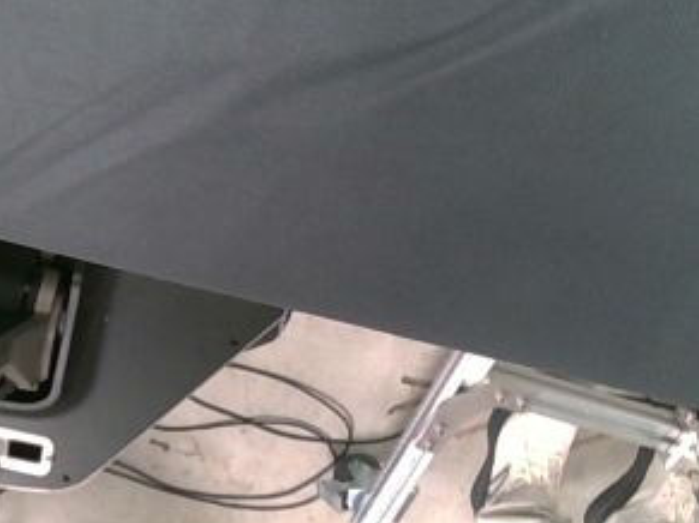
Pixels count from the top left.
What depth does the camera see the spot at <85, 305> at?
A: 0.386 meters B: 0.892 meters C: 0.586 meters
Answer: B
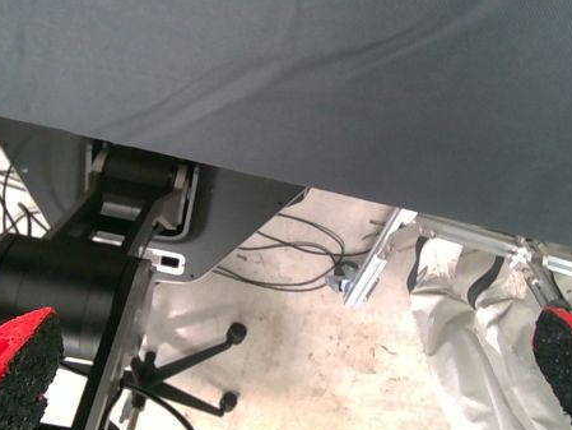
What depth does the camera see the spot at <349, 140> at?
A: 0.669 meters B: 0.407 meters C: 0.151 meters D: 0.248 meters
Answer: D
